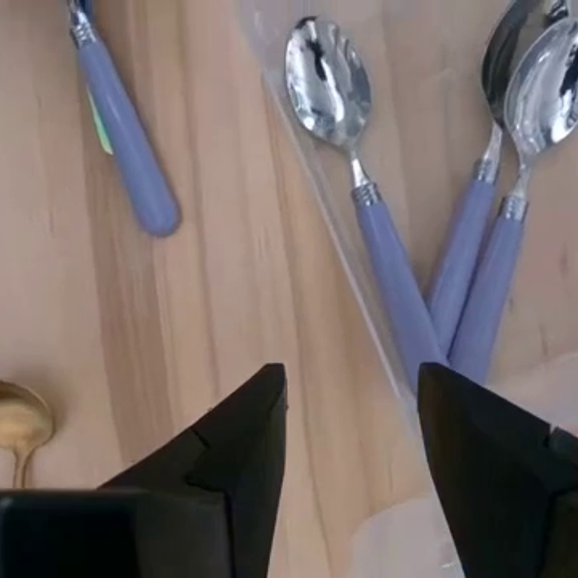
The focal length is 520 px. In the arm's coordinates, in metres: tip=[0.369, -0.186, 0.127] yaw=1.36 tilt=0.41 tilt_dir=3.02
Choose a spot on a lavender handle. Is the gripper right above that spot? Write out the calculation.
Lavender handle: at (122, 137)
Where the gripper would land: (344, 345)
Error right in the picture ~ -0.098 m
Error up in the picture ~ 0.090 m
Picture right, in the arm's axes = (cos(yaw), sin(yaw)) = (cos(1.36), sin(1.36)) = (0.209, 0.978)
Picture up, in the arm's axes = (-sin(yaw), cos(yaw)) = (-0.978, 0.209)
Move = error right * picture right + error up * picture up = -0.098 * (0.209, 0.978) + 0.090 * (-0.978, 0.209) = (-0.109, -0.077) m
New position = tip + move = (0.369, -0.186) + (-0.109, -0.077) = (0.260, -0.263) m
Distance to move = sqrt((-0.109)**2 + (-0.077)**2) = 0.133 m
Lined up (within 0.02 m)? 0.133 >= 0.02, so no
